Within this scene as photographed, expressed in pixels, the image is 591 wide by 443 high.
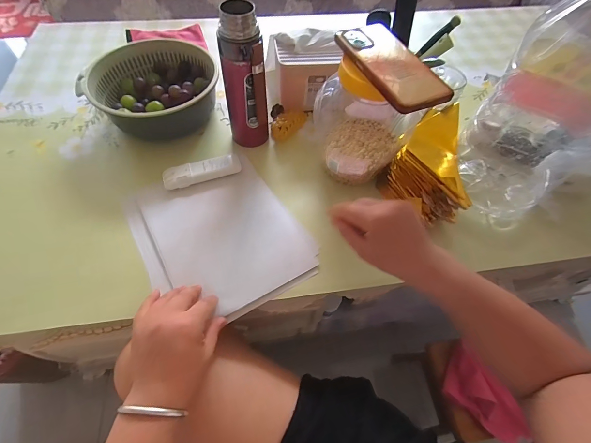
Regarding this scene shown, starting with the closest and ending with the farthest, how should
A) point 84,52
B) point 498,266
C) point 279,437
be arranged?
point 279,437 → point 498,266 → point 84,52

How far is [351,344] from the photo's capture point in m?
0.958

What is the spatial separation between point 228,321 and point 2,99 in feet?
2.138

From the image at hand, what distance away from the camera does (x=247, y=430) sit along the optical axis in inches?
13.88

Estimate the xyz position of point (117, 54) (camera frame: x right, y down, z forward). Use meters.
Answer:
(-0.339, -0.319, 0.574)

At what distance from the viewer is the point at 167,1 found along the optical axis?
1101mm

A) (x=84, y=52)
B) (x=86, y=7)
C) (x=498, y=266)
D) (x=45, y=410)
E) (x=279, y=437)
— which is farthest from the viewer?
(x=86, y=7)

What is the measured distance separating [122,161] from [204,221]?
8.74 inches

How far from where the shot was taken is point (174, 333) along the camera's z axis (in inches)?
11.81

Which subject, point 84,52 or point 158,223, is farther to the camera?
point 84,52

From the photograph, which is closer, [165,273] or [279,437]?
[279,437]

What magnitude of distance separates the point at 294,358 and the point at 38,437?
0.698m

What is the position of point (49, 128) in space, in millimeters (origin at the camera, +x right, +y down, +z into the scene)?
(-466, -175, 569)

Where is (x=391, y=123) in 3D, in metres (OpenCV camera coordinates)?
(0.164, -0.168, 0.512)

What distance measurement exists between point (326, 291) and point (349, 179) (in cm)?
18.8

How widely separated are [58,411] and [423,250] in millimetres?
1046

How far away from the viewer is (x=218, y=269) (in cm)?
42.6

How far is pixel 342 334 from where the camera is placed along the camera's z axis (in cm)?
97.5

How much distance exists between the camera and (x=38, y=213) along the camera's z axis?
481mm

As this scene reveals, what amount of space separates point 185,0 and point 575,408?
143.5 cm

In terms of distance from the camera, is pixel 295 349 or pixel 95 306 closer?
pixel 95 306

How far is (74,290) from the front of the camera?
1.494 ft

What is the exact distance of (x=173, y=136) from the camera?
1.854 ft
